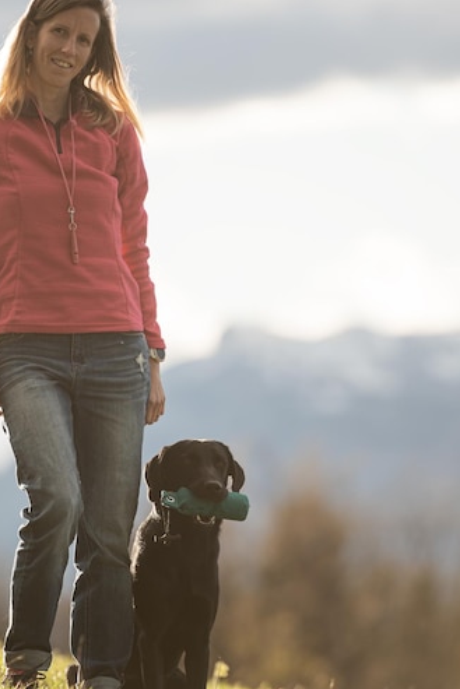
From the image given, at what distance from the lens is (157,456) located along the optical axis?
44.0ft

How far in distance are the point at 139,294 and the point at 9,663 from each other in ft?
6.23

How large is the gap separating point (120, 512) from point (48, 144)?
5.42ft

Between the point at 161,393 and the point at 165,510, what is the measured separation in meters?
0.55

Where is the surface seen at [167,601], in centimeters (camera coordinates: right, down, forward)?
(-29, 117, 1256)

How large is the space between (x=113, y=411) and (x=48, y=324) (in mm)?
529

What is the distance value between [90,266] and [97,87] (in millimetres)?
1191

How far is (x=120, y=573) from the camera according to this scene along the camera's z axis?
40.0ft

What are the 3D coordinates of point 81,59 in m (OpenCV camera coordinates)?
(-0.66, -1.26, 12.23)

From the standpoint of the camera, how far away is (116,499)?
12.2 m

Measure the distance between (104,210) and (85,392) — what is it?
855 millimetres

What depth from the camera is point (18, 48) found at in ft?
40.2

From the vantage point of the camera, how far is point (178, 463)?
13.2m

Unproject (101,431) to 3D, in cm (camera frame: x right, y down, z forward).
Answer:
(-56, 38, 1208)

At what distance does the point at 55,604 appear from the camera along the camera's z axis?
12.0 meters

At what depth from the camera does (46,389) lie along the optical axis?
11.7 meters

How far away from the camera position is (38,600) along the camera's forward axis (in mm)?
11864

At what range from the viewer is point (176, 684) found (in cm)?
1315
